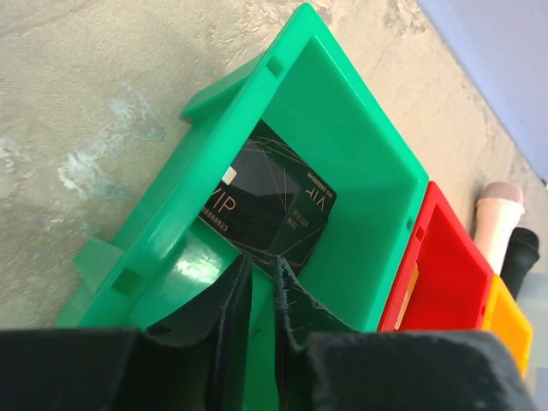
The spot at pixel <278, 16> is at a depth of 224 mm.
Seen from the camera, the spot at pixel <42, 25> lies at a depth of 143 mm.
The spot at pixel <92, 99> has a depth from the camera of 155 mm.
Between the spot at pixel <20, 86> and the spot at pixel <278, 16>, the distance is 158 mm.
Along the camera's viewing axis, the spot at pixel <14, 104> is 137 mm out.
